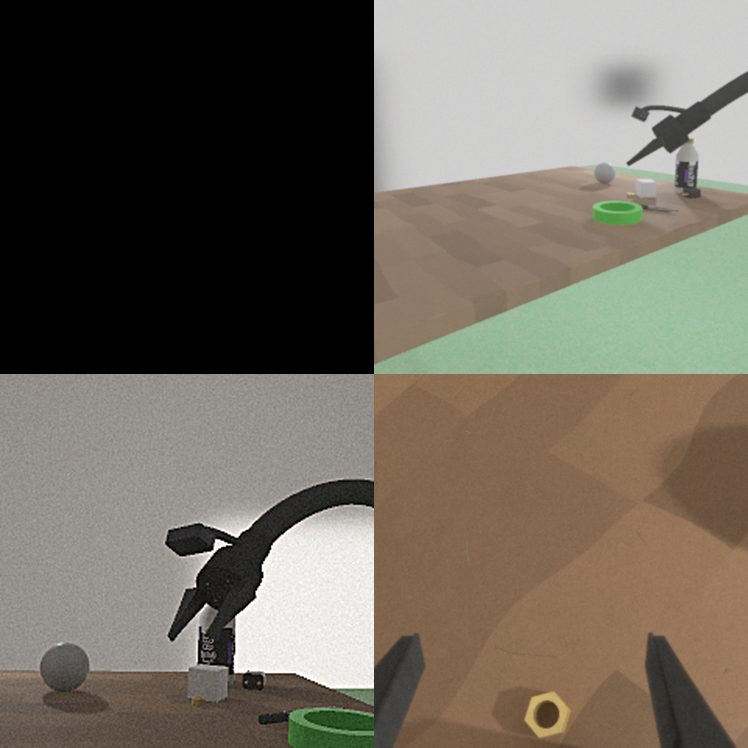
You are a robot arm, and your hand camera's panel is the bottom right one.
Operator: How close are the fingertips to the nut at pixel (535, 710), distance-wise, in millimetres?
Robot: 80
